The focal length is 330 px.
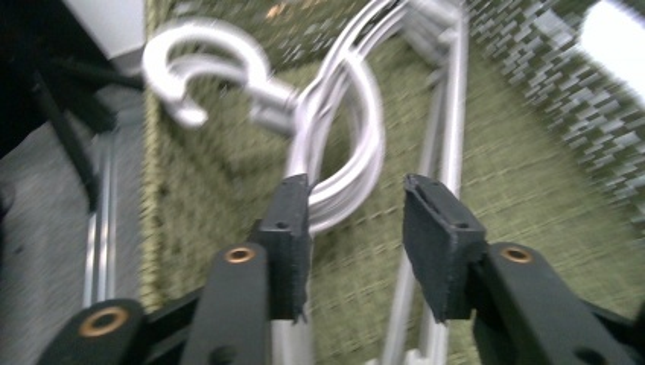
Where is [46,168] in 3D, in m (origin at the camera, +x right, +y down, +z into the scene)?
(-0.958, -0.050, 1.134)

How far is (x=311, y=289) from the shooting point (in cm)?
22.3

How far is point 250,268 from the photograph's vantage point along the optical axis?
6.6 cm

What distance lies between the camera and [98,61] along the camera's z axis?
1.05 metres

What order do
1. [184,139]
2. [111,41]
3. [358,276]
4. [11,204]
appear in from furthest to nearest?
[111,41]
[11,204]
[358,276]
[184,139]

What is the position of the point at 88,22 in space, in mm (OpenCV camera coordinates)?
(-819, -562, 1146)

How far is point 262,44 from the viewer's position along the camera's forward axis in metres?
0.30

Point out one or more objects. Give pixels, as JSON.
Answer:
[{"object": "hook", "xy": [200, 72]}]

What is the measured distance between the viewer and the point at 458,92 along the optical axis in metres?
0.27

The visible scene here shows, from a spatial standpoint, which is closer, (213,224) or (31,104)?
(213,224)

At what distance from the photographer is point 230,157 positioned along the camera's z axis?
28.6 centimetres

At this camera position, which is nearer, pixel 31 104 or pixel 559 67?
pixel 559 67

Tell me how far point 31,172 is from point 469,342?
1.45 metres

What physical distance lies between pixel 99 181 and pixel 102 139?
17.8 centimetres

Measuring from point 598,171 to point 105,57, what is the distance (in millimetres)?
1298

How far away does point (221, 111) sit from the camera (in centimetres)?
31.2

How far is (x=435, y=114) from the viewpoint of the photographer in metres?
0.28
